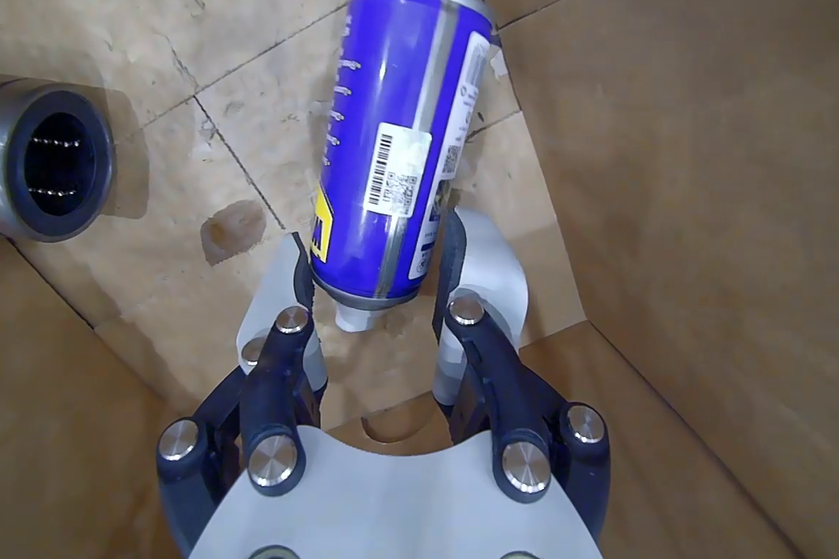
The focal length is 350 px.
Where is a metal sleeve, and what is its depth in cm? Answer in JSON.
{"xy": [40, 163], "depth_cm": 11.6}
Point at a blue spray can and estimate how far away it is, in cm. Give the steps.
Position in the image: (395, 144)
Edges: (326, 143), (457, 166)
Apparent size = sqrt((457 - 326)**2 + (166 - 143)**2) = 133 px
Actual size ~ 4.0 cm
Distance = focal length * actual size / apparent size = 350 * 4.0 / 133 = 10.5 cm
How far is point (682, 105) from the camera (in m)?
0.062
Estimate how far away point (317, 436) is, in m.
0.064
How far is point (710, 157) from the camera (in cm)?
6.1
